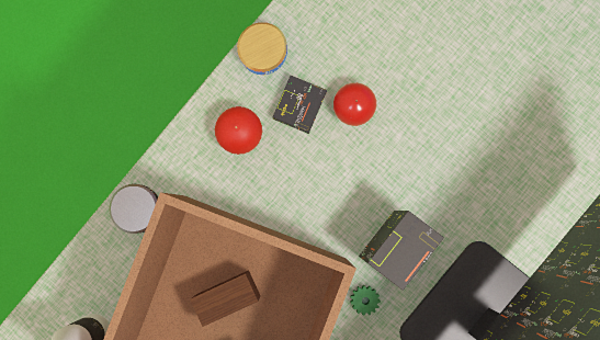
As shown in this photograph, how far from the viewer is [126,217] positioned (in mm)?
1213

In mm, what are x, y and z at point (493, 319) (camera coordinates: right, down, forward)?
(305, 238, 1165)

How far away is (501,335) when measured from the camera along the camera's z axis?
3.449 feet

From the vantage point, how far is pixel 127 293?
102.2cm

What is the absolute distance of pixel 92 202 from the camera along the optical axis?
6.862ft

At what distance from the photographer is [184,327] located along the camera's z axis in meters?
1.234

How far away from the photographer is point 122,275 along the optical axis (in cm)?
124.2

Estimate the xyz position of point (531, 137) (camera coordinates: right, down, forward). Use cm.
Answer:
(39.0, -5.4, 125.5)

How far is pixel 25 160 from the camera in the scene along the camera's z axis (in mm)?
2099

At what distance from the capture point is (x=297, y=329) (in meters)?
1.234

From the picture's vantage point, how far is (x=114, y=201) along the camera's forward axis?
3.984ft

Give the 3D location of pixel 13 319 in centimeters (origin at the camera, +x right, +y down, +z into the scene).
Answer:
(-50.4, 26.3, 123.8)
